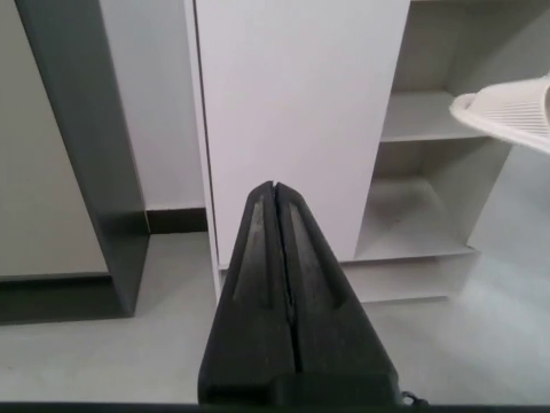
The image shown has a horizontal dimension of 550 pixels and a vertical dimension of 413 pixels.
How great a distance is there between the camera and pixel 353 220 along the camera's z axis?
2.012ft

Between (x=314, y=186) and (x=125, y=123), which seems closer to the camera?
(x=314, y=186)

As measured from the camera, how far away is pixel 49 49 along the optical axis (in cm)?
43.3

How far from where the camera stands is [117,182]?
0.668m

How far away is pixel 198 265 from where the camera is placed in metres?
0.817

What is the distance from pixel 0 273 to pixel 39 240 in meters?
0.110

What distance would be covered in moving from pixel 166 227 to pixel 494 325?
715 mm

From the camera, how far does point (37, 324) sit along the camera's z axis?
2.221ft

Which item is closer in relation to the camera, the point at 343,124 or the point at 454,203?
the point at 343,124

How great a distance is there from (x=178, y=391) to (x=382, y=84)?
0.554m

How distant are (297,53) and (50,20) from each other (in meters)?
0.306

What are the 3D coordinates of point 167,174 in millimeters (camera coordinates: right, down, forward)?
(-240, -71, 823)

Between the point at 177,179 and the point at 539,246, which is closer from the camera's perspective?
the point at 539,246

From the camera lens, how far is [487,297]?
77.9 centimetres

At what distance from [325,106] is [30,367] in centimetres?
64.9

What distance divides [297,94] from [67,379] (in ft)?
1.932

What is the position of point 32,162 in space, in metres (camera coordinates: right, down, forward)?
(-0.331, -0.061, 0.485)

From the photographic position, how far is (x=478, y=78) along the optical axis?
660mm

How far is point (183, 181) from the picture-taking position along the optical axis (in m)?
0.838

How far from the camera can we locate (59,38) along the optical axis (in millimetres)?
460

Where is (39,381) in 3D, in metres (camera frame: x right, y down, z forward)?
(-0.397, 0.295, 0.594)
